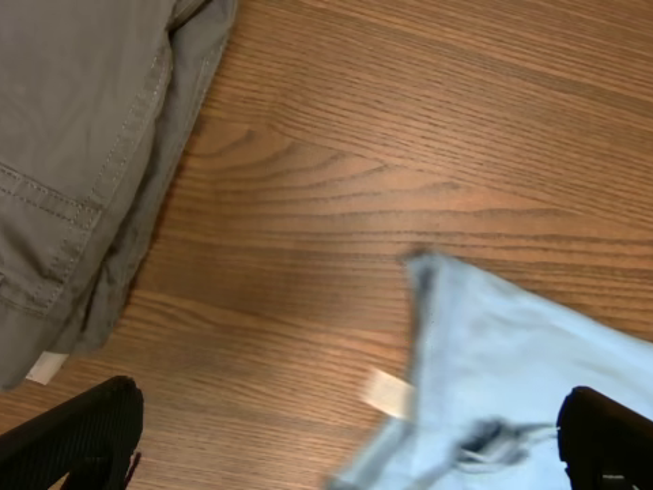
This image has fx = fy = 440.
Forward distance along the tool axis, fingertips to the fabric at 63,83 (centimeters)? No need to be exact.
14
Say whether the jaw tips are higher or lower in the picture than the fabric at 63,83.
lower
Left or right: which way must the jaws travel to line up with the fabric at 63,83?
left
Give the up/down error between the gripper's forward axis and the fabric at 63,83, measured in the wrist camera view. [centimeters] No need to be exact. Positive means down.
-5
